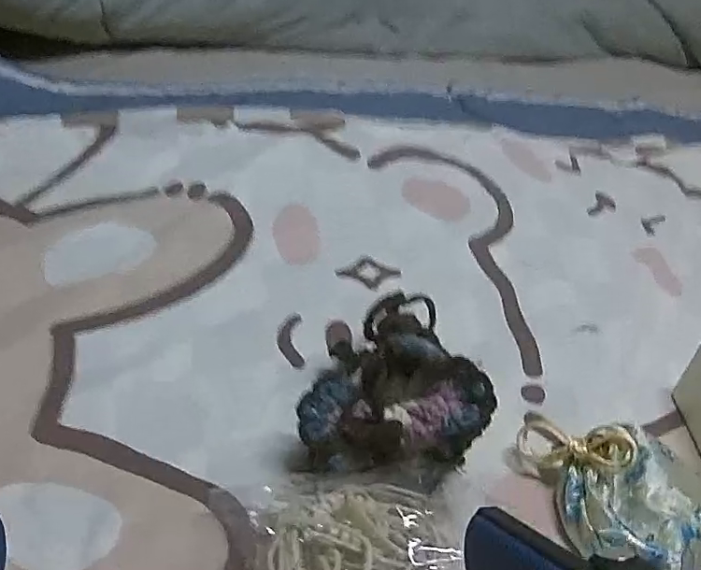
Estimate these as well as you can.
depth reading for the spot at (167,409) - 12.3 inches
spatial distance the spot at (287,197) to the spot at (167,409) - 6.7 inches
more distant: the spot at (328,140) or the spot at (132,210) - The spot at (328,140)
